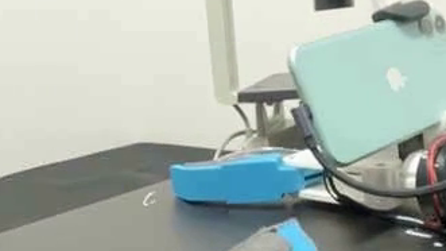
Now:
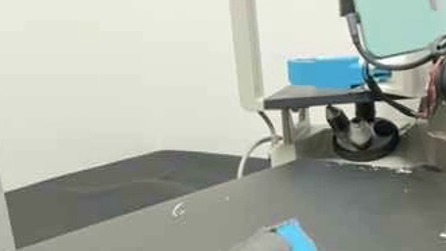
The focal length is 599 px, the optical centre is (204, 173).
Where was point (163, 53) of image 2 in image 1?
[139, 43]
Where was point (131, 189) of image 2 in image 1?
[104, 180]
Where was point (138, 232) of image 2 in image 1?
[107, 227]
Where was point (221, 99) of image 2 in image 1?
[197, 90]
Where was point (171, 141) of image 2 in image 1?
[146, 131]
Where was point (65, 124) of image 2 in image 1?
[38, 114]
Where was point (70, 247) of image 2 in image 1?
[38, 242]
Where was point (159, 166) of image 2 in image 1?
[133, 157]
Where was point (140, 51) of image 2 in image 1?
[116, 41]
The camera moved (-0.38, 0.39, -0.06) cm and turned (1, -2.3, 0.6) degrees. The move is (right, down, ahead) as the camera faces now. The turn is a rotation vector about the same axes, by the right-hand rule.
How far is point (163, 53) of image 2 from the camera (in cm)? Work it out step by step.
In image 1: (139, 43)
Lens distortion: small
With the camera's turn undone = (139, 43) rotated by (-1, 2.3, -0.6) degrees = (162, 55)
Disparity in y = 55 - 53 = 2 px, too small to triangulate
Estimated depth: about 127.9 cm
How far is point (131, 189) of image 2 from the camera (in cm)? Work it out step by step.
In image 1: (104, 180)
Lens distortion: small
With the camera's turn undone = (104, 180) rotated by (-1, 2.3, -0.6) degrees = (129, 191)
Disparity in x = 129 - 131 = -2 px, too small to triangulate
Estimated depth: about 99.6 cm
